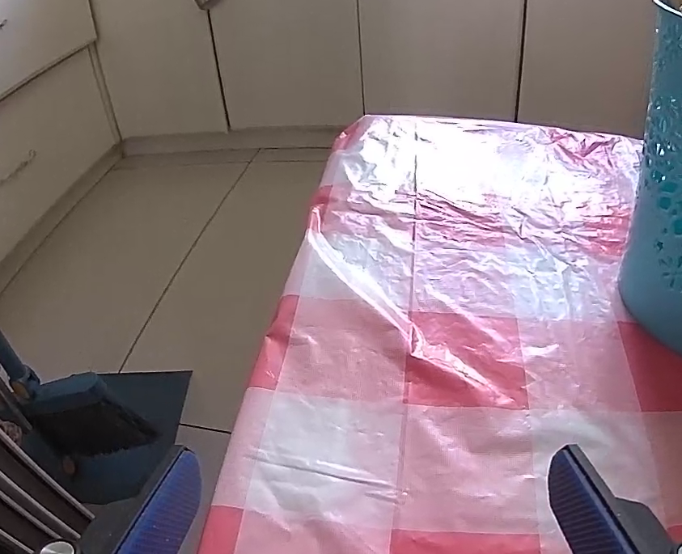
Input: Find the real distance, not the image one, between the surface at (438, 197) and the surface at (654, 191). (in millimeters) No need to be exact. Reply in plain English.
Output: Approximately 149 mm.
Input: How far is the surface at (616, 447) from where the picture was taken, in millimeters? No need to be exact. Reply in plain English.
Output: 178 mm or so.
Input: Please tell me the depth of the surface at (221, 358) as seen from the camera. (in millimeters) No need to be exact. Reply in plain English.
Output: Roughly 813 mm from the viewpoint.
